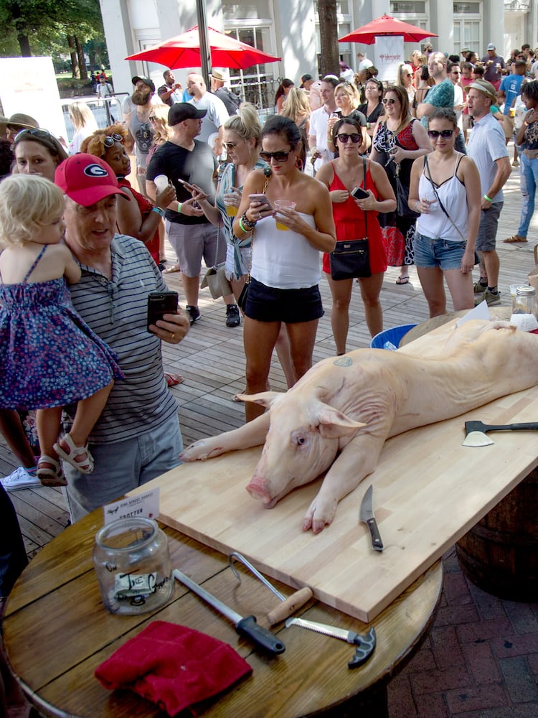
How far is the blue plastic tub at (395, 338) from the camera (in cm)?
425.8
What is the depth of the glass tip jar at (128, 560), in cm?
182.0
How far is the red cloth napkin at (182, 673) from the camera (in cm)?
155.6
